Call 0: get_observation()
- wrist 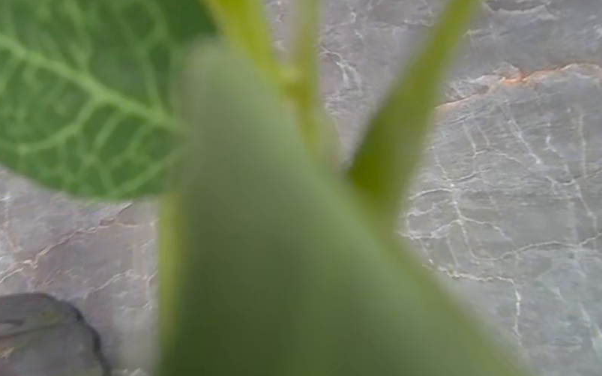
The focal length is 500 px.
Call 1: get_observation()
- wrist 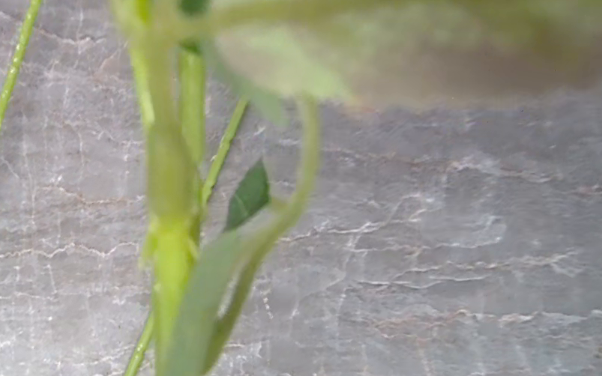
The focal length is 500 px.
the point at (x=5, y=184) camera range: 222 millimetres.
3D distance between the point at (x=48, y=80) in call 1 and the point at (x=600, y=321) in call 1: 268 millimetres.
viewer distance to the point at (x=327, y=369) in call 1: 243 millimetres.
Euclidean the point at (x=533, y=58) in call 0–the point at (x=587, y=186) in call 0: 58 millimetres.
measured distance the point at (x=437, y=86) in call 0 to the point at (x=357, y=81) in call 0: 38 millimetres.
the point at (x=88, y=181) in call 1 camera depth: 229 millimetres.
